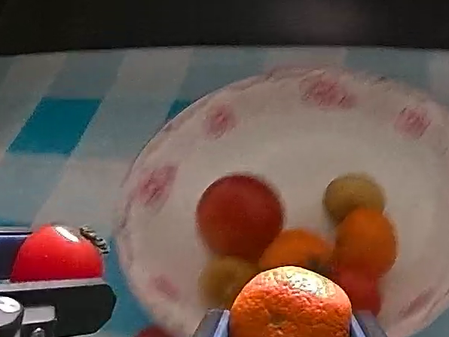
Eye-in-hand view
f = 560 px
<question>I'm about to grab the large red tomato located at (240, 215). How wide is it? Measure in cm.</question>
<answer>3.9 cm</answer>
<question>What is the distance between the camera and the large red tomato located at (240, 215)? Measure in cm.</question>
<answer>24.9 cm</answer>
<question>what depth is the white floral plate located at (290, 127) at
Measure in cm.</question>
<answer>32.0 cm</answer>
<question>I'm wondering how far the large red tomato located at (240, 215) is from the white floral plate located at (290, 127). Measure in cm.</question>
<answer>8.8 cm</answer>
